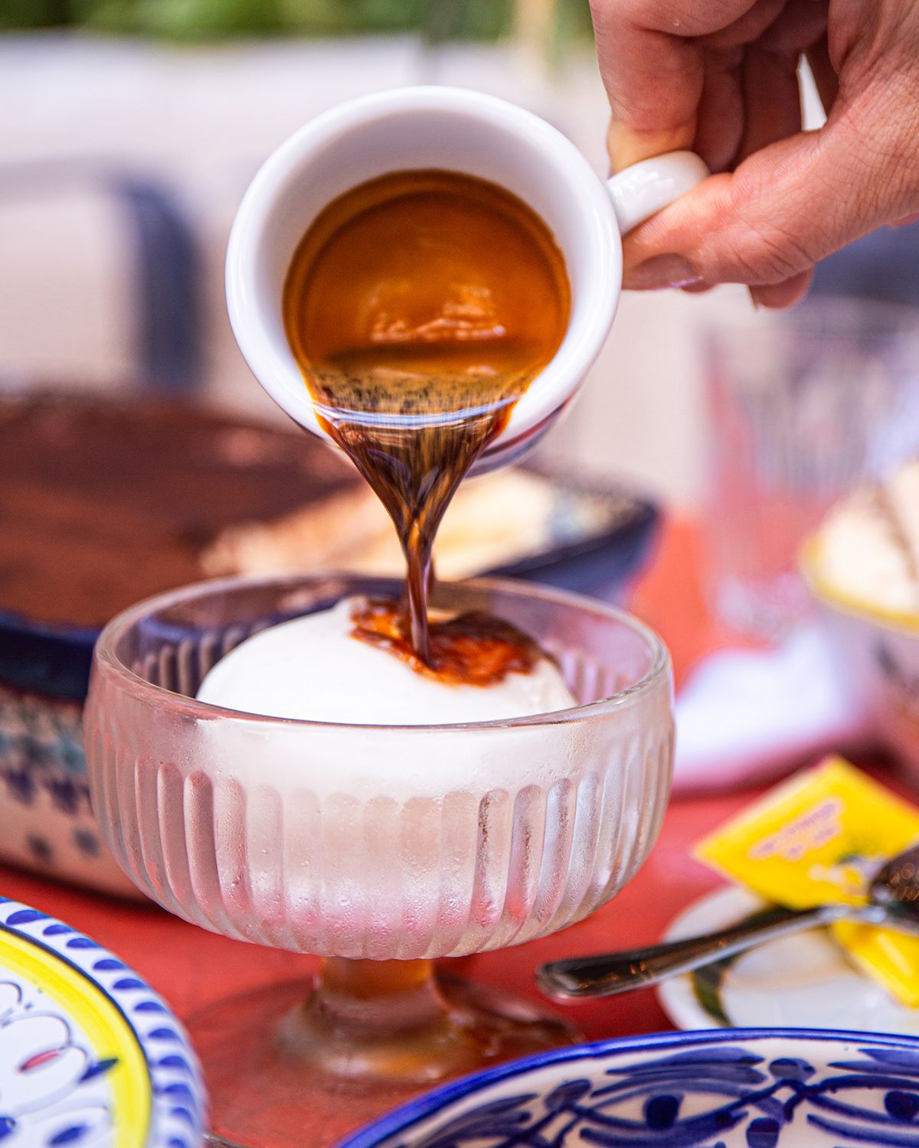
longest dimension the scoop of vanilla ice cream
[millimetres]
61
Can I get the width of the white espresso cup in millimetres?
66
Can you tell how far the scoop of vanilla ice cream is from the camera in millimetres?
341
